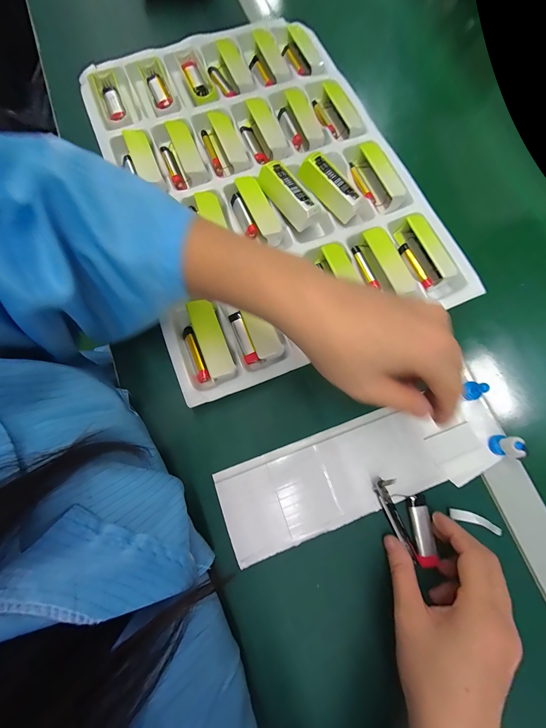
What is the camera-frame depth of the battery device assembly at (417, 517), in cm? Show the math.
Edges: (391, 479), (434, 568)
Physical size across the view ≈ 8.6 cm
Size in the image = sqrt((434 - 391)^2 + (568 - 479)^2) = 99 px
Focal length ≈ 290 px
Distance from the camera = focal length * physical size / size in the image = 290 * 8.6 / 99 = 25.2 cm
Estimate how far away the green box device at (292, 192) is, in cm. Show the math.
Edges: (262, 165), (312, 224)
Physical size across the view ≈ 8.3 cm
Size in the image = sqrt((312 - 262)^2 + (224 - 165)^2) = 77 px
Distance from the camera = focal length * physical size / size in the image = 290 * 8.3 / 77 = 31.3 cm
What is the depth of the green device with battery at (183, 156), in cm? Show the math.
Edges: (173, 120), (200, 183)
Physical size across the view ≈ 8.0 cm
Size in the image = sqrt((200 - 173)^2 + (183 - 120)^2) = 69 px
Distance from the camera = focal length * physical size / size in the image = 290 * 8.0 / 69 = 33.6 cm
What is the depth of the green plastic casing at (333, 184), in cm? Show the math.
Edges: (305, 159), (355, 215)
Physical size across the view ≈ 8.3 cm
Size in the image = sqrt((355 - 305)^2 + (215 - 159)^2) = 75 px
Distance from the camera = focal length * physical size / size in the image = 290 * 8.3 / 75 = 32.1 cm
